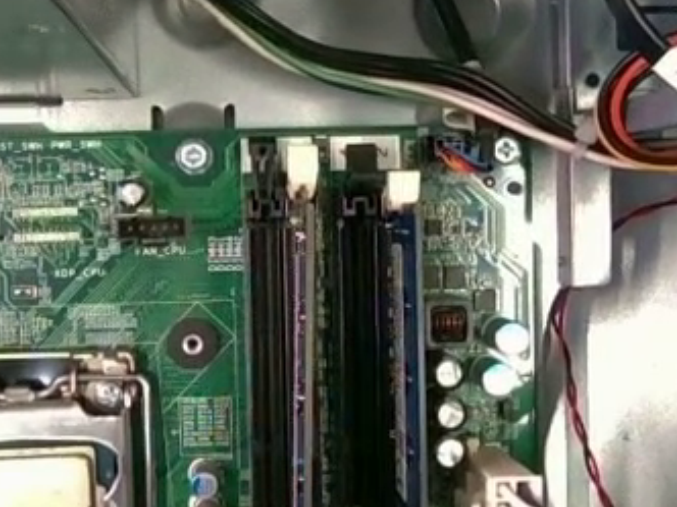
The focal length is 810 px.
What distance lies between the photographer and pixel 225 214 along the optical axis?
0.185 m

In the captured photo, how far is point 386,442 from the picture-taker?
6.96 inches

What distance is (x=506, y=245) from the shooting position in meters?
0.194

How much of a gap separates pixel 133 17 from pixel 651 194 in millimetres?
136

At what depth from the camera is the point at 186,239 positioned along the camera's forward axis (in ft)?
0.604

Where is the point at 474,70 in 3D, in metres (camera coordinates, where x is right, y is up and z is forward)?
(0.030, 0.042, 0.187)

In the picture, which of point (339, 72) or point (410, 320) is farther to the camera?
point (339, 72)

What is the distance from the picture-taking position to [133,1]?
188mm

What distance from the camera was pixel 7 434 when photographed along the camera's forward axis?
17.6cm

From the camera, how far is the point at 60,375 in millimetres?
181

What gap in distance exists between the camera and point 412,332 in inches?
6.39

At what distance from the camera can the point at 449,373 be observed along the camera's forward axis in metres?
0.184

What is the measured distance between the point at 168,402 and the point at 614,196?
12.1cm

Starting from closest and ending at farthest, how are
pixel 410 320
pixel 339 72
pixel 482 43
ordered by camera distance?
1. pixel 410 320
2. pixel 339 72
3. pixel 482 43

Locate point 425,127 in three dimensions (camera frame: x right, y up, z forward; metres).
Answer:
(0.020, 0.030, 0.191)

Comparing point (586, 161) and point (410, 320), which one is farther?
point (586, 161)

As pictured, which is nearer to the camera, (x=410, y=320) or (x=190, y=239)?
(x=410, y=320)

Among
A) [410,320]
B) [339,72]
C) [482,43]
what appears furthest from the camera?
[482,43]

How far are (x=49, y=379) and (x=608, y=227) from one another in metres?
0.138

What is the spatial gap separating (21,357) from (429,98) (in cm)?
11.0

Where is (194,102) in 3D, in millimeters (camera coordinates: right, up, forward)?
(-35, 37, 193)

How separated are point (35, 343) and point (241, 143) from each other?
2.61 inches

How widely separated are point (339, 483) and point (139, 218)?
73mm
